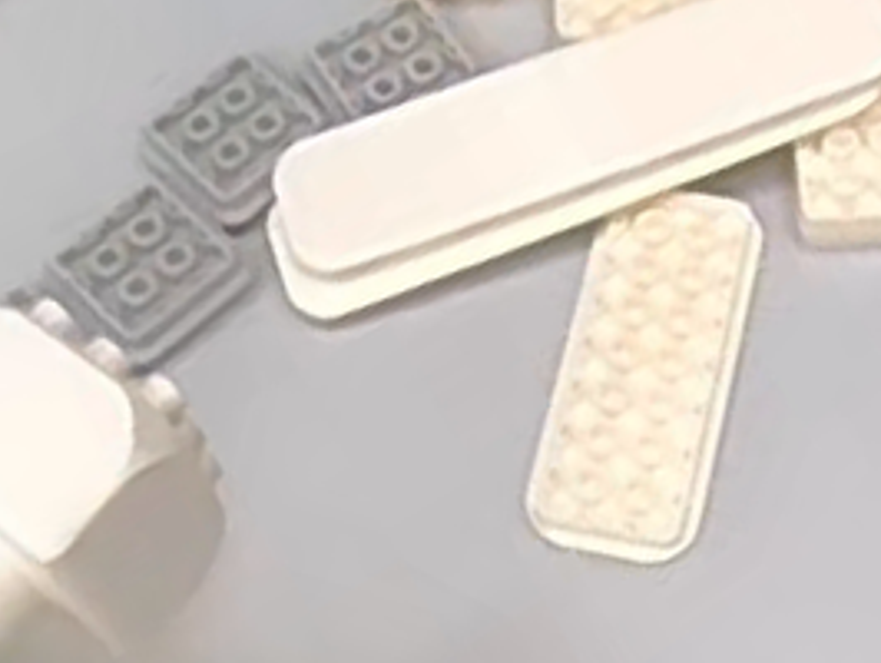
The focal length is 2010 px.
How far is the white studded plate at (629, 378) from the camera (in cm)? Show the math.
Edges: (689, 192), (601, 558)
Real span ≈ 6.2 cm
Span in pixels = √((689 − 601)² + (558 − 192)²) = 376 px
Depth = focal length × real span ÷ span in pixels = 2010 × 6.2 ÷ 376 = 33.1 cm
